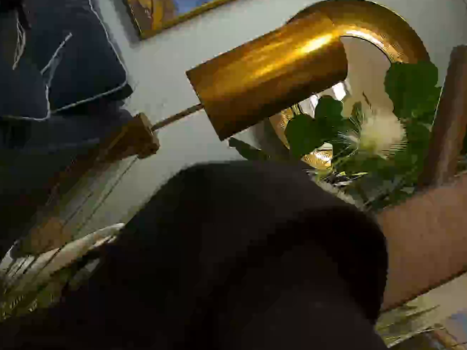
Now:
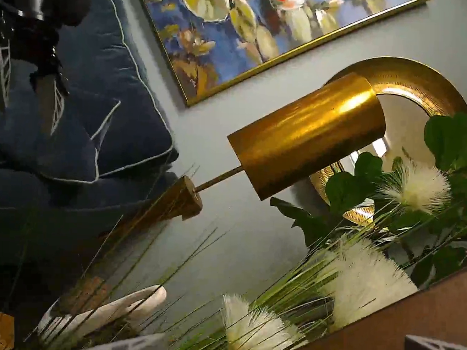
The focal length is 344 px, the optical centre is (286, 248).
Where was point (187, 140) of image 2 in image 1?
[141, 75]
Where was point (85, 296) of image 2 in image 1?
[48, 236]
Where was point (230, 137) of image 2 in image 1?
[189, 73]
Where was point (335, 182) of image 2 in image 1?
[295, 125]
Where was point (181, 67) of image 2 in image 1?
out of view
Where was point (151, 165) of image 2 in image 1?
[105, 101]
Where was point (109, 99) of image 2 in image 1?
[60, 32]
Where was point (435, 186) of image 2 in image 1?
[392, 133]
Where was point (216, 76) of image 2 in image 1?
[173, 7]
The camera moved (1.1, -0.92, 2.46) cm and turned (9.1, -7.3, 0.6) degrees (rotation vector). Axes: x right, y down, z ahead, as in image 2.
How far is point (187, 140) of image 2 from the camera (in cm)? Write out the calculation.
Same point in image 1: (141, 75)
Lens distortion: too large to triangulate
Depth: about 150.3 cm
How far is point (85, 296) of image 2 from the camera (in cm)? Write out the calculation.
Same point in image 1: (48, 236)
Lens distortion: too large to triangulate
Depth: about 61.8 cm
